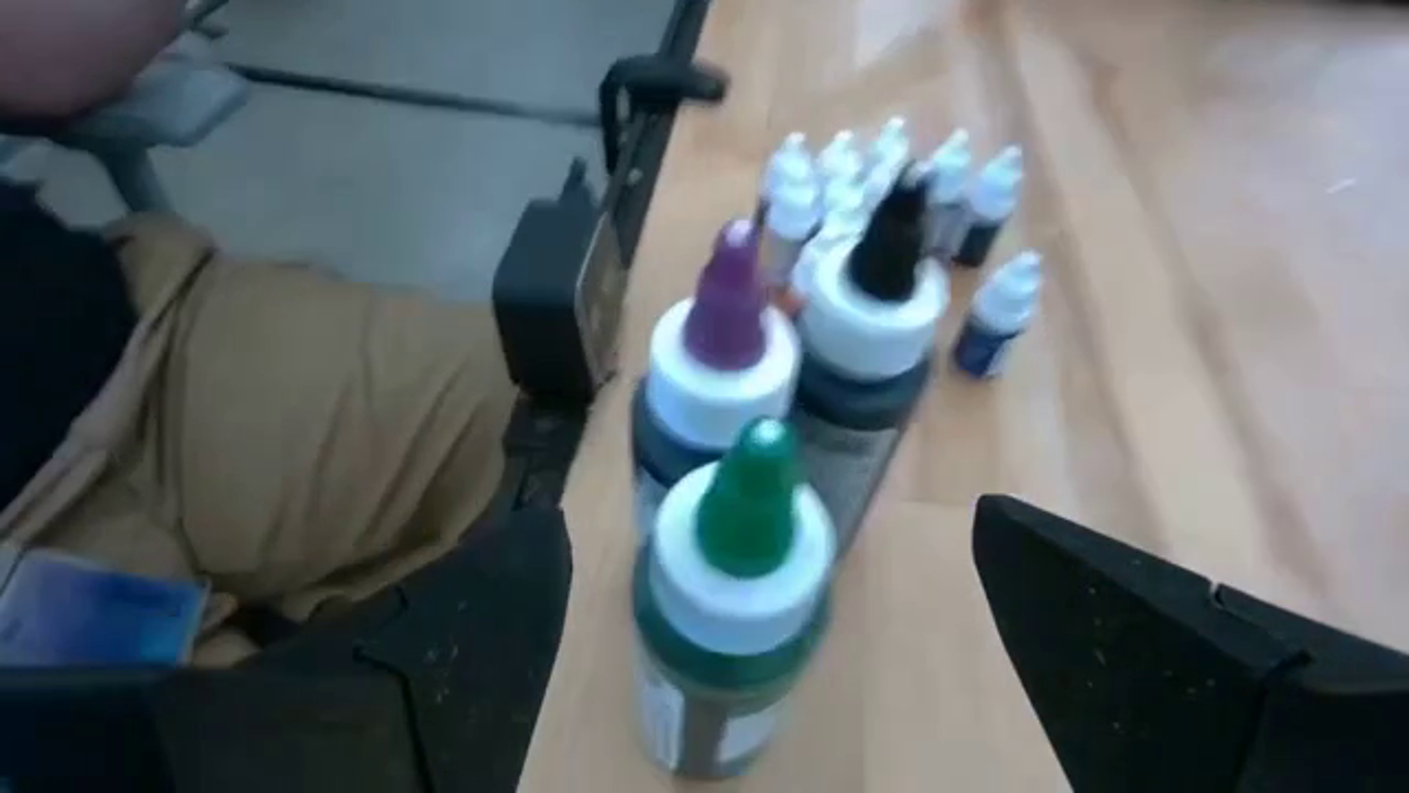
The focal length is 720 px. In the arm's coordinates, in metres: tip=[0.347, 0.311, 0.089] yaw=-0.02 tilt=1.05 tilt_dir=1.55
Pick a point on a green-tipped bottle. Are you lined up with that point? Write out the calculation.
Green-tipped bottle: pixel (738, 584)
Going straight down, the gripper lands at: (776, 520)
Error right in the image ≈ -0.006 m
Error up in the image ≈ -0.011 m
Image right, in the arm's axes = (cos(yaw), sin(yaw)) = (cos(-0.02), sin(-0.02)) = (1.000, -0.020)
Image up, in the arm's axes = (-sin(yaw), cos(yaw)) = (0.020, 1.000)
Move = error right × image right + error up × image up = -0.006 × (1.000, -0.020) + (-0.011) × (0.020, 1.000) = (-0.006, -0.011) m
New position = tip + move = (0.347, 0.311) + (-0.006, -0.011) = (0.341, 0.300) m
Distance to move = √((-0.006)² + (-0.011)²) = 0.013 m
Lined up (within 0.02 m)? 0.013 < 0.02, so yes
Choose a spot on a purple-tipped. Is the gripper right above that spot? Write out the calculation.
Purple-tipped: pixel (716, 362)
Going straight down, the gripper lands at: (776, 520)
Error right in the image ≈ -0.010 m
Error up in the image ≈ 0.027 m
Image right, in the arm's axes = (cos(yaw), sin(yaw)) = (cos(-0.02), sin(-0.02)) = (1.000, -0.020)
Image up, in the arm's axes = (-sin(yaw), cos(yaw)) = (0.020, 1.000)
Move = error right × image right + error up × image up = -0.010 × (1.000, -0.020) + 0.027 × (0.020, 1.000) = (-0.009, 0.027) m
New position = tip + move = (0.347, 0.311) + (-0.009, 0.027) = (0.338, 0.338) m
Distance to move = √((-0.009)² + 0.027²) = 0.028 m
Lined up (within 0.02 m)? 0.028 ≥ 0.02, so no
